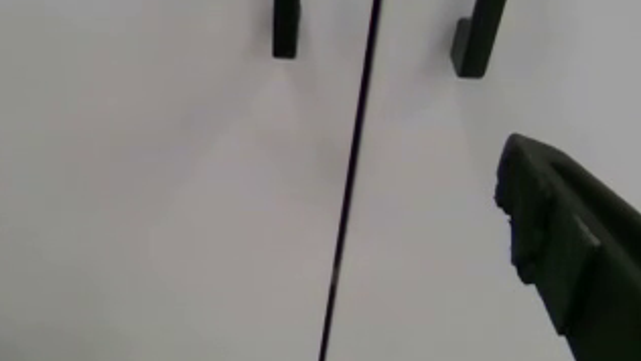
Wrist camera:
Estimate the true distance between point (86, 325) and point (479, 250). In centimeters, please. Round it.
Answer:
That's roughly 26 centimeters.
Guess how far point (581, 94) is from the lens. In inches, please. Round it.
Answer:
Point (581, 94) sits about 13 inches away.
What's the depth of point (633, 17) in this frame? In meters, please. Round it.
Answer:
Point (633, 17) sits about 0.30 meters away.
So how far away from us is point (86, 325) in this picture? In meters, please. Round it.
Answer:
About 0.44 meters from the camera.
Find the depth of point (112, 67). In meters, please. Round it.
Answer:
Somewhere near 0.32 meters.
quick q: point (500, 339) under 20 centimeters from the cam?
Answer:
No.
